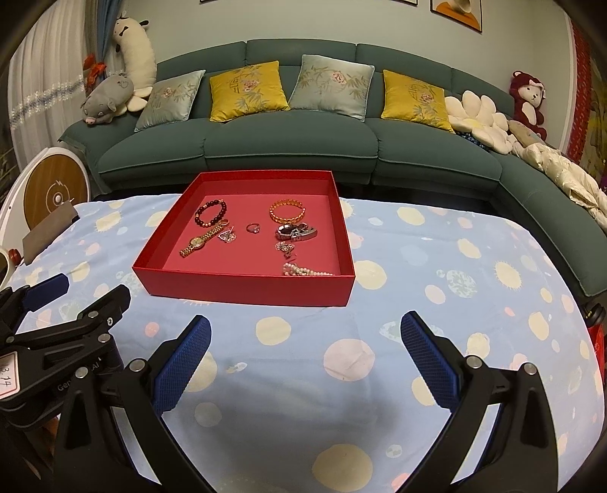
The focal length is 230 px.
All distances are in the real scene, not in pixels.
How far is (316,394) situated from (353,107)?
123.7cm

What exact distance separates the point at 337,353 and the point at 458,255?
247 mm

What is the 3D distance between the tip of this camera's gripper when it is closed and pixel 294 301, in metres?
0.108

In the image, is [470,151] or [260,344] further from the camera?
[470,151]

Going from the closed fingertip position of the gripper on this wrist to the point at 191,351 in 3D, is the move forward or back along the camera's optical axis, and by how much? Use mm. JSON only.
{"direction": "back", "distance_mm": 44}

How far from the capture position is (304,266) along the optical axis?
11.26 inches

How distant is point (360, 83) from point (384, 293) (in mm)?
1206

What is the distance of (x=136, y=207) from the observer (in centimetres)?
38.6

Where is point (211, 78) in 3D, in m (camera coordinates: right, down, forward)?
(-0.554, -1.007, 1.058)

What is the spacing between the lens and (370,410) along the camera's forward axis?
6.20 inches

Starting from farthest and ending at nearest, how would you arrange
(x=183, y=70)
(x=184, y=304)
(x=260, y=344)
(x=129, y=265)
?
(x=183, y=70) > (x=129, y=265) > (x=184, y=304) > (x=260, y=344)

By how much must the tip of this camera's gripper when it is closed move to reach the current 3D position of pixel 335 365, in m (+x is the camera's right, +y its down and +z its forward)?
(0.028, 0.073, 0.063)

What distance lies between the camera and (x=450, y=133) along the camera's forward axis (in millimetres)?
947

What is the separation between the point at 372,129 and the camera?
0.904 meters

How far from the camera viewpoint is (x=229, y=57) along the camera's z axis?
1086 millimetres

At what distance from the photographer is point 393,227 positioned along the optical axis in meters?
0.350

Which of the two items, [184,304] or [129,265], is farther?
[129,265]

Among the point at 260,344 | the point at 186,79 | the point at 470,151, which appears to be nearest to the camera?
the point at 260,344

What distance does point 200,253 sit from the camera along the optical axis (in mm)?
297

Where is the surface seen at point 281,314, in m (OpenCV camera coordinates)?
(-0.023, 0.071, 0.234)

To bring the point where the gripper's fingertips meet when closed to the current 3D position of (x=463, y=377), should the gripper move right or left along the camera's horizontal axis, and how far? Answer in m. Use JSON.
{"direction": "right", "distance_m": 0.053}

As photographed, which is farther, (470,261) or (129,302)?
(470,261)

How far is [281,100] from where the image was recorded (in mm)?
1062

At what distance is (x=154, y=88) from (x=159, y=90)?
0.106m

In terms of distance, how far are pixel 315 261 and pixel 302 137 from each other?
2.266 feet

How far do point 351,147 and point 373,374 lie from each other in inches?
32.40

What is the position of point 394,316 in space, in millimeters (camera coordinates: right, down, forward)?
(98, 76, 231)
